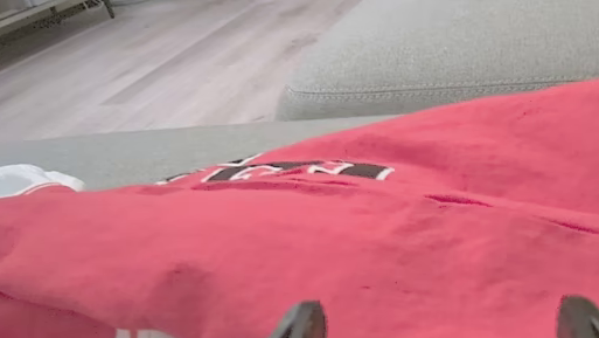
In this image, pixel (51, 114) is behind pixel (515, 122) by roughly 1.689 metres.
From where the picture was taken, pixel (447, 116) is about 0.263 metres away.
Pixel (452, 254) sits 0.167 metres from the camera.
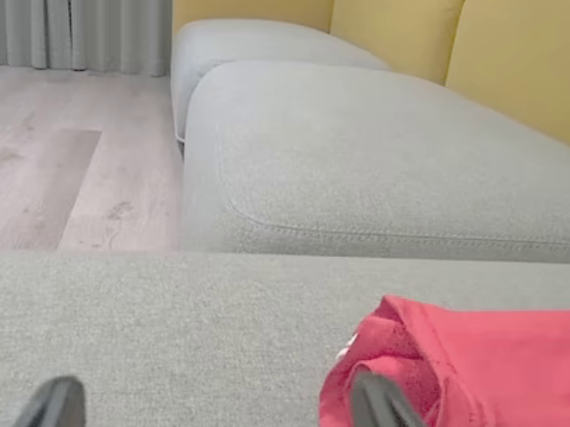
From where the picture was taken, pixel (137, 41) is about 3.609 metres away.
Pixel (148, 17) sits 3.587 metres from the camera.
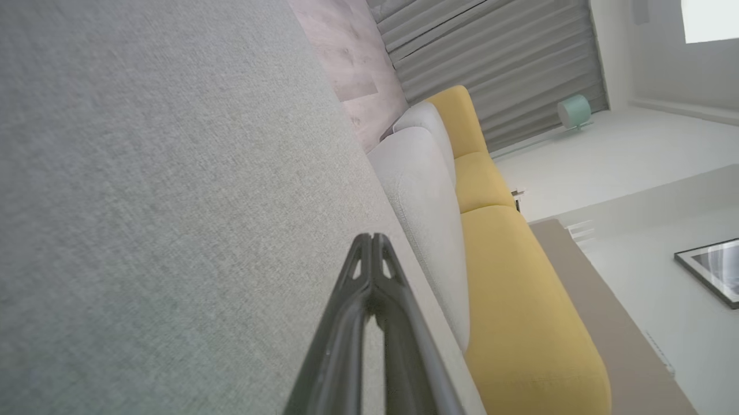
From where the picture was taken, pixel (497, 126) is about 3.328 metres away.
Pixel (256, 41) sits 0.243 metres from the camera.
